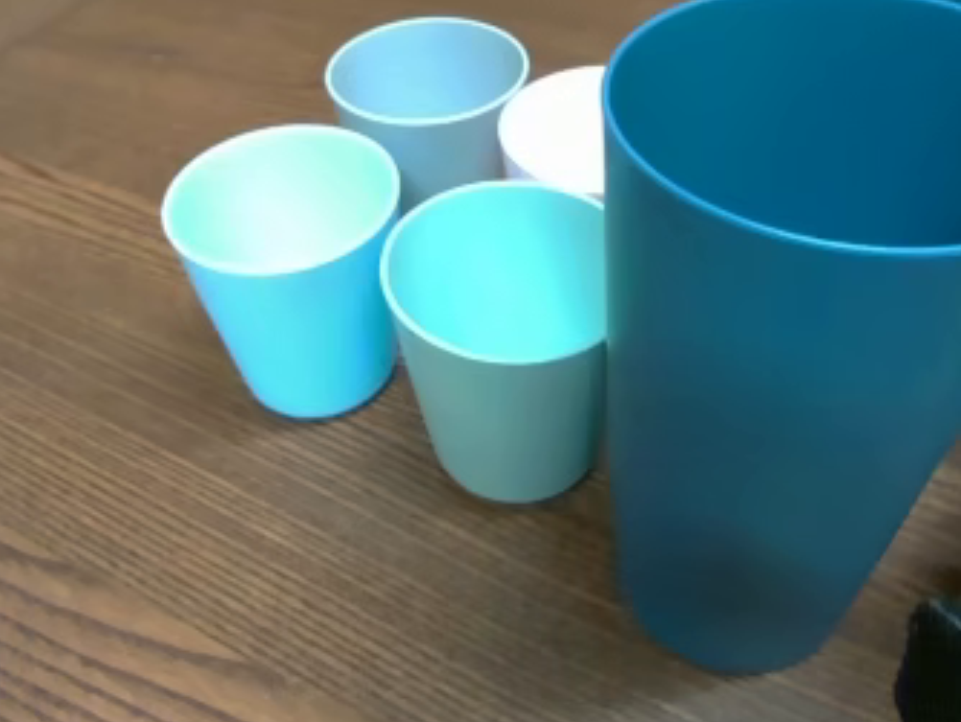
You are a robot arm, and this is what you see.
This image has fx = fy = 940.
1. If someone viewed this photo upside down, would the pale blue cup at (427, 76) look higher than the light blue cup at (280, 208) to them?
No.
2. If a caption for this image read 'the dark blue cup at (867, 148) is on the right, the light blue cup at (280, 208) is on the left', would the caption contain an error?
No.
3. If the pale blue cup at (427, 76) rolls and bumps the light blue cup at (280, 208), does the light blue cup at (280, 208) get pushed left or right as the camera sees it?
Left.
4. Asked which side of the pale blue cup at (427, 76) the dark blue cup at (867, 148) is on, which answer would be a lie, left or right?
Left.
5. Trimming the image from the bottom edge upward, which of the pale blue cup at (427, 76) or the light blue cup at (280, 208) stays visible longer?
The pale blue cup.
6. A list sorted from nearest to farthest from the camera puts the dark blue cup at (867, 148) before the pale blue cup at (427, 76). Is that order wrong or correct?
Correct.
